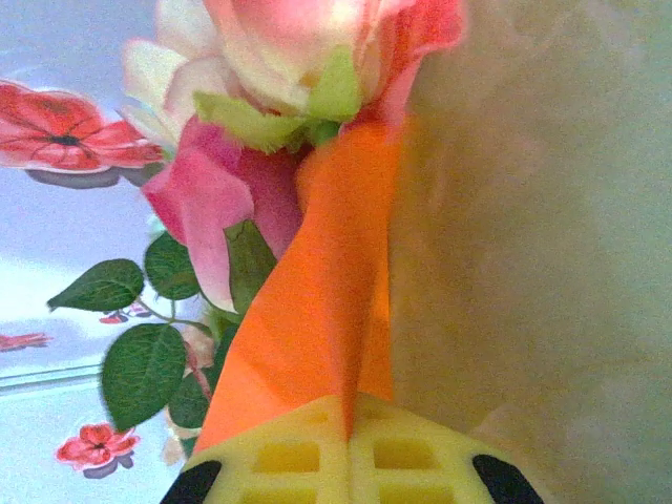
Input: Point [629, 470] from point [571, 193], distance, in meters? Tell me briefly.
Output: The distance of point [629, 470] from point [571, 193] is about 0.05 meters.
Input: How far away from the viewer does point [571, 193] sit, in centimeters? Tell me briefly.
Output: From where the picture was taken, point [571, 193] is about 8 centimeters away.
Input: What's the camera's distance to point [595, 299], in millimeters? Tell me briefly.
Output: The distance from the camera to point [595, 299] is 73 millimeters.
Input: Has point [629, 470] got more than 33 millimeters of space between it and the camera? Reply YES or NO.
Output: YES
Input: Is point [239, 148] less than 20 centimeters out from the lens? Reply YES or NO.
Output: YES
